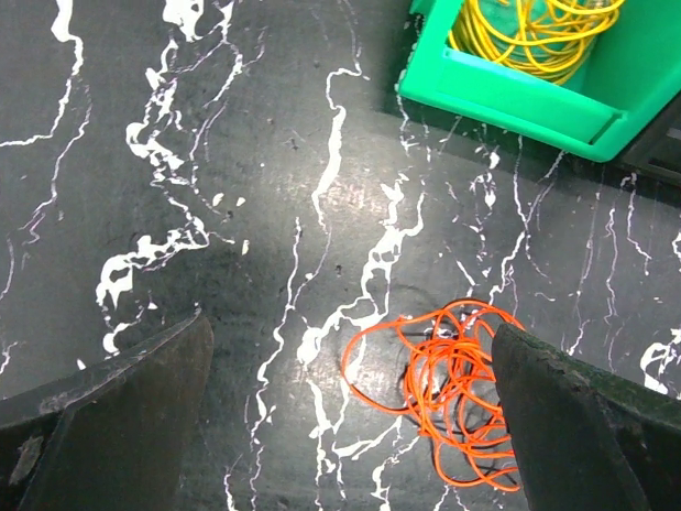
the green bin at [585, 116] fingertip range (millimetres): 170
